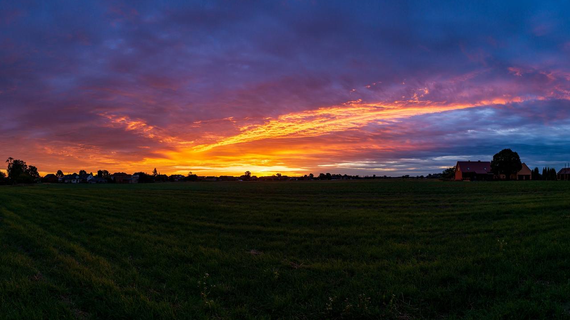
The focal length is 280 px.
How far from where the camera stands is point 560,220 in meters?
12.1

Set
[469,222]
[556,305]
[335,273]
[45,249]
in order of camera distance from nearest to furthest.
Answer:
[556,305], [335,273], [45,249], [469,222]

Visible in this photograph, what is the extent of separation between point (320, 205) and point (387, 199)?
7417mm

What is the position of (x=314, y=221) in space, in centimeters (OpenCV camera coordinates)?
(156, 332, 1495)

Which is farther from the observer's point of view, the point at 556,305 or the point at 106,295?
the point at 106,295

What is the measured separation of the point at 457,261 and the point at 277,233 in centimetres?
681

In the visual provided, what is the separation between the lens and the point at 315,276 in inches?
275

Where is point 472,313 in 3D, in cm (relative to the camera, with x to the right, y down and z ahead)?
(331, 272, 497)

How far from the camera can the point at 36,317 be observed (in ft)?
16.1

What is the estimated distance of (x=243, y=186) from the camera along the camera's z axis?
239 feet

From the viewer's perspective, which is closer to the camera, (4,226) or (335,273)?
(335,273)

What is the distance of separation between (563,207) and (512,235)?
9.23m

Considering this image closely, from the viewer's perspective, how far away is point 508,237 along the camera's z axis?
9.86m

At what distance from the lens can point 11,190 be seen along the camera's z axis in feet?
187

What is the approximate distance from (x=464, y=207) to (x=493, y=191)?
17.6 m

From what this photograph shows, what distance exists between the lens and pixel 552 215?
13.6m

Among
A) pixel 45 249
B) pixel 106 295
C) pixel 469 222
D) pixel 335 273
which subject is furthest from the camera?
pixel 469 222

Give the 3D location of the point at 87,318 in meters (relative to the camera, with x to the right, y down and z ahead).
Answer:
(-3.58, 2.90, 5.00)

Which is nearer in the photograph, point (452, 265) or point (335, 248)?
point (452, 265)

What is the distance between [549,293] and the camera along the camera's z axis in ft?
17.4

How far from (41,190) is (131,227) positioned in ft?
178

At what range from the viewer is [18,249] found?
32.0 ft

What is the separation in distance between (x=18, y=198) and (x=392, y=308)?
135ft
